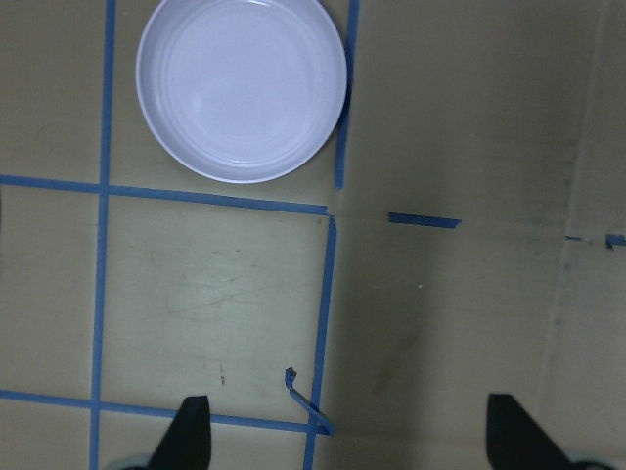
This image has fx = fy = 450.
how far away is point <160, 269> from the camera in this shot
Its depth is about 48.2 centimeters.

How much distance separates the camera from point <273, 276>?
The depth is 48.0 centimeters.

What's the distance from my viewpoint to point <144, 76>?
I'd say 43.8 centimeters.

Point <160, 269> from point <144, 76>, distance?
My estimate is 19.4 centimeters.

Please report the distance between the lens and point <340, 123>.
Somewhere near 45.7 centimeters.

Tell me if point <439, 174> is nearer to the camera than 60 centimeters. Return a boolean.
True

